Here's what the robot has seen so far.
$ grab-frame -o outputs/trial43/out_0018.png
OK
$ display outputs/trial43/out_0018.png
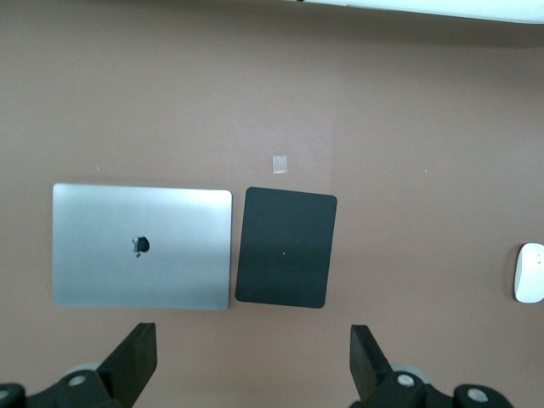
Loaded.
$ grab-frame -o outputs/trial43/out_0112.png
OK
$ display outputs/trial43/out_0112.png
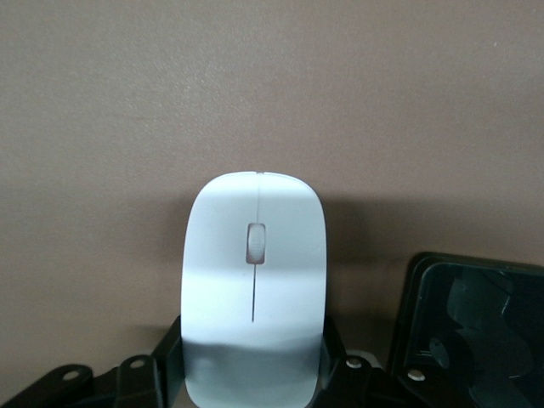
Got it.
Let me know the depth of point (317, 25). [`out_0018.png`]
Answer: Point (317, 25) sits about 56.5 centimetres away.
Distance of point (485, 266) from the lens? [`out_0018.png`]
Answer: Roughly 60.9 centimetres from the viewpoint.
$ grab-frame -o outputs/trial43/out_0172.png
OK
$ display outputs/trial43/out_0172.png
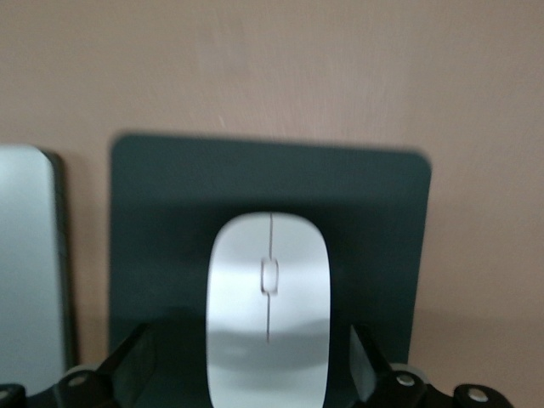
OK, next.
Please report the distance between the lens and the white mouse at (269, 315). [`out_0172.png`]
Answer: Looks like 15.2 centimetres.
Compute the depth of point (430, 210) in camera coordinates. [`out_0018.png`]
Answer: It's roughly 59.6 centimetres from the lens.
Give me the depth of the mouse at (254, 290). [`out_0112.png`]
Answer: Somewhere near 12.9 centimetres.
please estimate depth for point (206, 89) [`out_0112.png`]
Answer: Point (206, 89) sits about 13.7 centimetres away.
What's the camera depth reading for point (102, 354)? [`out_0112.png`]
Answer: It's about 15.4 centimetres away.
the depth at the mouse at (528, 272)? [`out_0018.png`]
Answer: Estimated at 59.7 centimetres.
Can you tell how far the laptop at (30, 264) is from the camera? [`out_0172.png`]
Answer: The camera is 16.2 centimetres from the laptop at (30, 264).
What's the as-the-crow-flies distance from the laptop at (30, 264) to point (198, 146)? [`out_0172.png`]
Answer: About 10.2 centimetres, straight-line.
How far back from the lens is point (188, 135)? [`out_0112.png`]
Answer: Maybe 14.0 centimetres.
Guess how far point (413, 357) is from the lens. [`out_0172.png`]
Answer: I'd say 17.4 centimetres.
